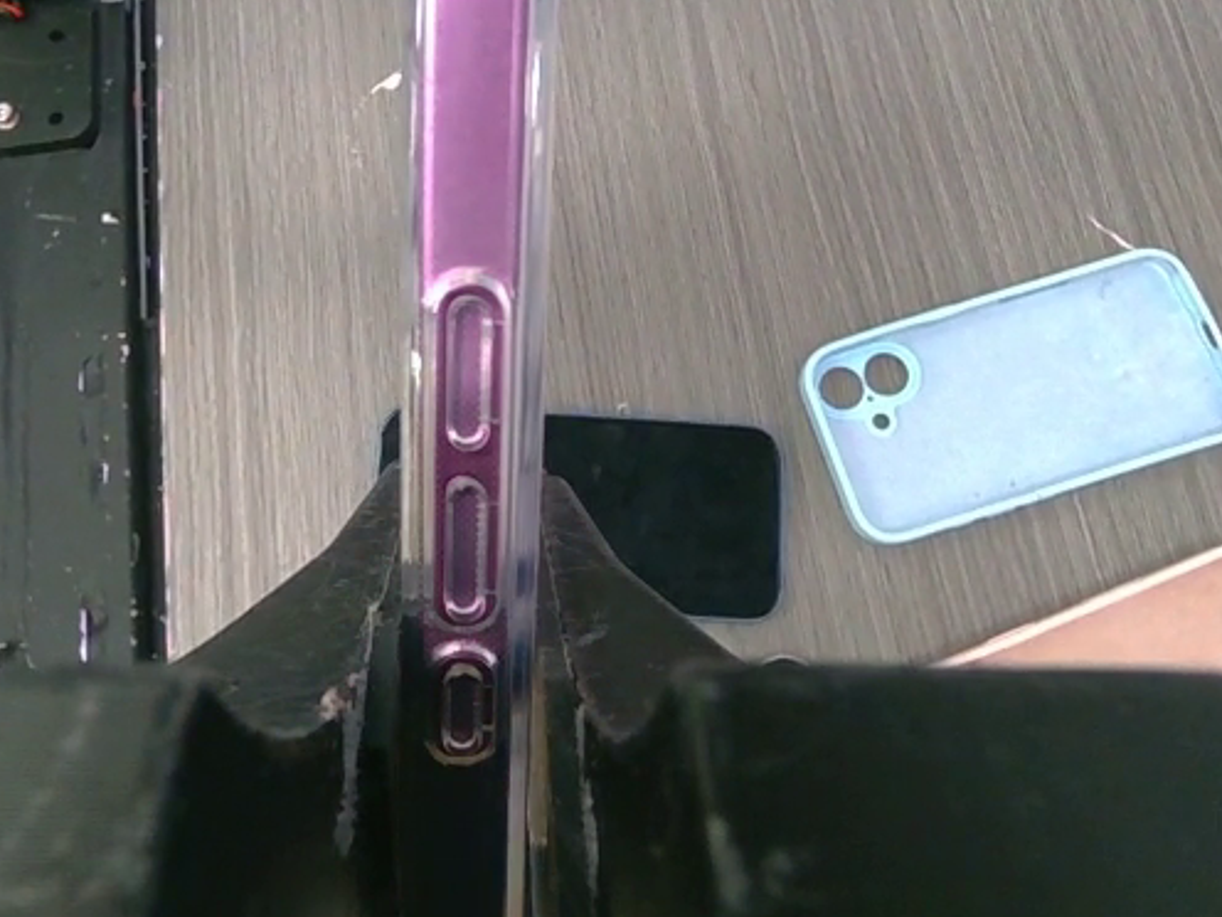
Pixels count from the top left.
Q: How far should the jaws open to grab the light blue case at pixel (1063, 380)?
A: About 78mm
